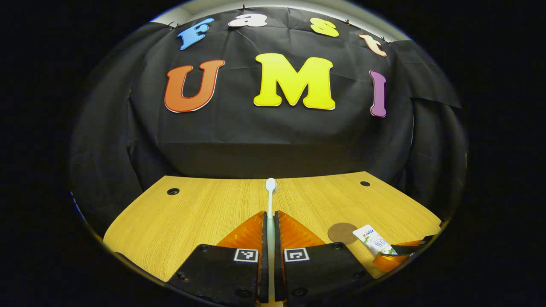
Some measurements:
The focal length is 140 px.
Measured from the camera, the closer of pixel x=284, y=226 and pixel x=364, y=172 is pixel x=284, y=226.
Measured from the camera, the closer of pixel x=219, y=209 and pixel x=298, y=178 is pixel x=219, y=209.
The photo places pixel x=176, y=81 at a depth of 405 millimeters.
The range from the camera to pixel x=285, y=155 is 549 millimeters.
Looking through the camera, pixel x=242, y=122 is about 502 millimeters away.
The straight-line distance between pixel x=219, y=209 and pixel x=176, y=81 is 625 millimeters.
